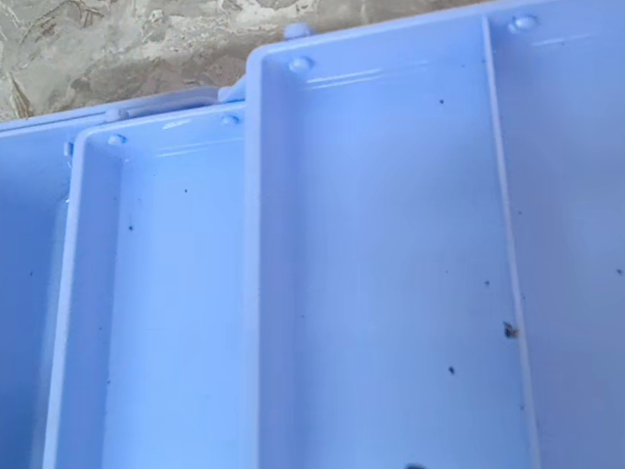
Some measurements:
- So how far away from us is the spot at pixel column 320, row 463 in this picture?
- About 17.6 cm.
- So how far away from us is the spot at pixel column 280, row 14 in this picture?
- About 31.9 cm.
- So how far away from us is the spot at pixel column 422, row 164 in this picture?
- About 17.6 cm.
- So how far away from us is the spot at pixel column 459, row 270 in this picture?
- About 17.1 cm.
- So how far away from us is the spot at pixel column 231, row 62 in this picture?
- About 32.4 cm.
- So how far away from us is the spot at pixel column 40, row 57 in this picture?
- About 36.8 cm.
